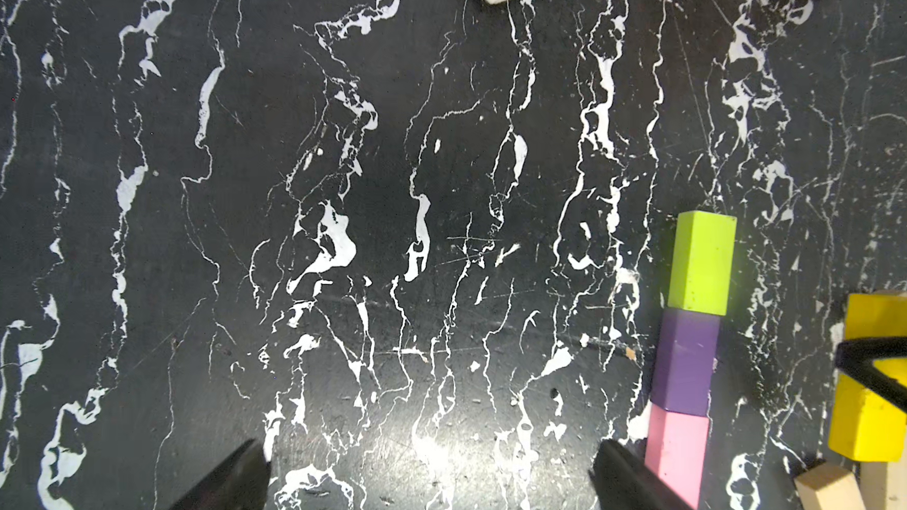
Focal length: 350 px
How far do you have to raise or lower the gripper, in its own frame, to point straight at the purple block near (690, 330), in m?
Down by 0.045 m
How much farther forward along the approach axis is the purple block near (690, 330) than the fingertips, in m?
Approx. 0.116 m
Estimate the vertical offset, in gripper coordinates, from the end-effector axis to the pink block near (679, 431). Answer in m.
Down by 0.098 m
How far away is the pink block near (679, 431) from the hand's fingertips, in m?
Approx. 0.202 m
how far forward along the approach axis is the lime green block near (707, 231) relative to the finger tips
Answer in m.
Approx. 0.144 m
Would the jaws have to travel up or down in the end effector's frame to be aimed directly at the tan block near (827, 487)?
Down
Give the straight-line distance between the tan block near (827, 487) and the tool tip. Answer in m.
Approx. 0.298 m
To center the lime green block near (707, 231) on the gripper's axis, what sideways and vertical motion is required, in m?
Right by 0.172 m / up by 0.007 m
